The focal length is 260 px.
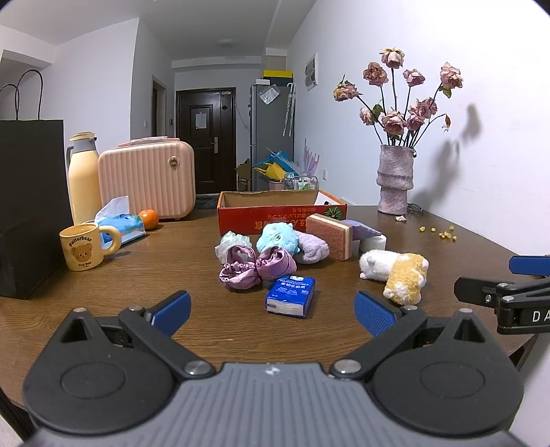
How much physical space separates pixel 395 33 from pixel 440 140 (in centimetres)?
64.1

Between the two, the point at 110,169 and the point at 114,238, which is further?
the point at 110,169

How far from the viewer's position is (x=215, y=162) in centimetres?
490.1

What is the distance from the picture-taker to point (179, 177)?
0.704m

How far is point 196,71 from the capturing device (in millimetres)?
4187

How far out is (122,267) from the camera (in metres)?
0.448

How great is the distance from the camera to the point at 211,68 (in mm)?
4205

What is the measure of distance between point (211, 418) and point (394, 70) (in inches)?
55.15

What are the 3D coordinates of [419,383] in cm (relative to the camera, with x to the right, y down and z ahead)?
(3.5, 3.7, 4.7)

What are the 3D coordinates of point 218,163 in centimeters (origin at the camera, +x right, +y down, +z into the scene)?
(-110.0, -130.5, 492.0)

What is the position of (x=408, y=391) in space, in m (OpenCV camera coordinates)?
(0.031, 0.038, 0.045)

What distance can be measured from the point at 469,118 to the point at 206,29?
3.645 metres

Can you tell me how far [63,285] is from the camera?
35.6cm

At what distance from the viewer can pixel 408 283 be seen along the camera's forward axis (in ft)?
1.052

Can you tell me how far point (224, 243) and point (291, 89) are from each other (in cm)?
319.0

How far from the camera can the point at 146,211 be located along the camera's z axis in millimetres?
663

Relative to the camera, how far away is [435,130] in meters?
0.816

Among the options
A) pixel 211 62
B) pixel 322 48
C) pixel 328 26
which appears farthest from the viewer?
pixel 211 62

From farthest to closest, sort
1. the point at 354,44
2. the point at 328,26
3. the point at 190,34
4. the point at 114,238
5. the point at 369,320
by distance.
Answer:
the point at 190,34 → the point at 328,26 → the point at 354,44 → the point at 114,238 → the point at 369,320

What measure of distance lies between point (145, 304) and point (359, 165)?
150.1 cm

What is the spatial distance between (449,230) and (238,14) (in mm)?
3344

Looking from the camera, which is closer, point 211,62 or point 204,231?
point 204,231

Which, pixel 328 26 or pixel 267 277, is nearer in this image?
pixel 267 277
